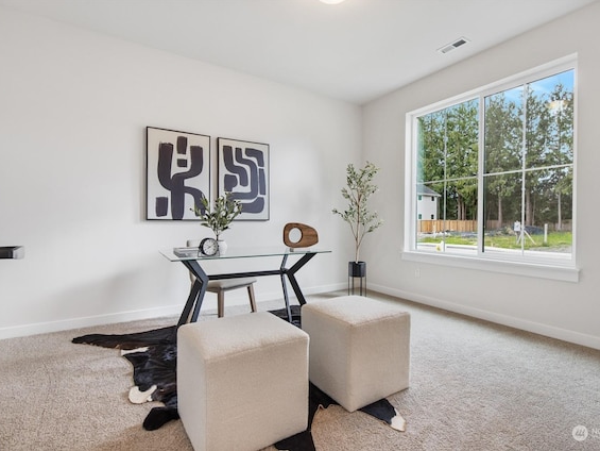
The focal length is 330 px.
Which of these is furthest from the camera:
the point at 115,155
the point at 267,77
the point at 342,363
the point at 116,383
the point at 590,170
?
the point at 267,77

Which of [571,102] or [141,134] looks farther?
[141,134]

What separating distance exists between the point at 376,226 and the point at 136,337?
3.00m

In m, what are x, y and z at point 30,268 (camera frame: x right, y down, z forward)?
(-2.32, 0.37, 2.92)

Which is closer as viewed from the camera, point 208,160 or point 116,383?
point 116,383

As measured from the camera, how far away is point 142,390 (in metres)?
1.96

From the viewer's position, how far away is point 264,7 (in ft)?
9.01

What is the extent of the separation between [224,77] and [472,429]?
3.92 metres

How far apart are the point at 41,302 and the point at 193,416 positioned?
2.36m

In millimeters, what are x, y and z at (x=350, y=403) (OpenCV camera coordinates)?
(268, 927, 1705)

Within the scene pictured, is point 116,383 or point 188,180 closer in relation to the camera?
point 116,383

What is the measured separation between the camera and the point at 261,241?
4066 mm

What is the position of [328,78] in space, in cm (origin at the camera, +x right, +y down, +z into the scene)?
(36, -182, 405)

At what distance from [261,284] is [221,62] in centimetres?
261

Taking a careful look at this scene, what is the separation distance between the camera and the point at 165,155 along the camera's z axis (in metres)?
3.44

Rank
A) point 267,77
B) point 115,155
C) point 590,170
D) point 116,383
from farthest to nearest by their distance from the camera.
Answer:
point 267,77, point 115,155, point 590,170, point 116,383

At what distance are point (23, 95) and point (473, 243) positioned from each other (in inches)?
178

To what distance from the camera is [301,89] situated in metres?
4.39

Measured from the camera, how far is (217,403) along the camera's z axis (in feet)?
4.44

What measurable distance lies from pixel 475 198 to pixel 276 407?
3.13 meters

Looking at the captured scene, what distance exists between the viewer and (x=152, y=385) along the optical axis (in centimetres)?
202

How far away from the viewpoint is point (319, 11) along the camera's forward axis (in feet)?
9.10

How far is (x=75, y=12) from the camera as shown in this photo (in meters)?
2.87
